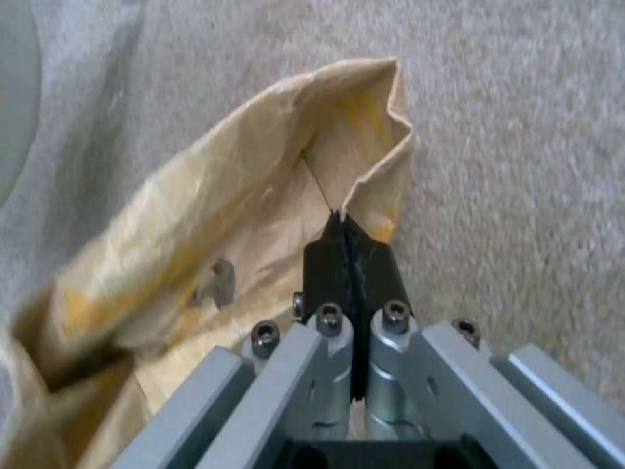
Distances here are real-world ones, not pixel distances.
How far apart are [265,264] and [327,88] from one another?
6.9 centimetres

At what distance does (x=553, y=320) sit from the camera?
0.124 m

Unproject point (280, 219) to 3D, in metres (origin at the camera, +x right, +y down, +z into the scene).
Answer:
(-0.017, -0.007, 0.161)

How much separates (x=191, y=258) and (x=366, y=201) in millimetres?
81

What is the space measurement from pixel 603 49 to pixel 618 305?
88mm

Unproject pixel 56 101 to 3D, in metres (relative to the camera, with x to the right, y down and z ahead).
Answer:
(-0.263, -0.104, 0.319)

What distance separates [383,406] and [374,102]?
0.324ft

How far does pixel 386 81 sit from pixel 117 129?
23.7 centimetres

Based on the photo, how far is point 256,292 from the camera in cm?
15.6

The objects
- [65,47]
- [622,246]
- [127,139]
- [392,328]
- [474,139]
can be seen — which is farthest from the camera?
[65,47]

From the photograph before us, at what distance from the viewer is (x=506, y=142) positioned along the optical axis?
147 mm

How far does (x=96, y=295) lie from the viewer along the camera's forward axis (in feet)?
0.418

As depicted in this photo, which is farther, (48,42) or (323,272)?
(48,42)

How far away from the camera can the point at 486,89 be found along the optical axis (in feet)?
0.515

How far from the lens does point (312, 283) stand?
0.106 meters

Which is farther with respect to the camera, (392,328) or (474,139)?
(474,139)

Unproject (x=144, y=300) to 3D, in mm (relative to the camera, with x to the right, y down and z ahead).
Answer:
(-75, 21, 138)

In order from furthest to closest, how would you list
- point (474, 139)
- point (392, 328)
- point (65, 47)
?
point (65, 47) > point (474, 139) > point (392, 328)

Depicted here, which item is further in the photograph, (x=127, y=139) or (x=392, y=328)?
(x=127, y=139)

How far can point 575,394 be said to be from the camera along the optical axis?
0.218 feet

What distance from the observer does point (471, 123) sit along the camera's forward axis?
0.156 m

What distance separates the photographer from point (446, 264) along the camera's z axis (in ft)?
0.471

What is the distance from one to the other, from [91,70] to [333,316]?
0.343 meters
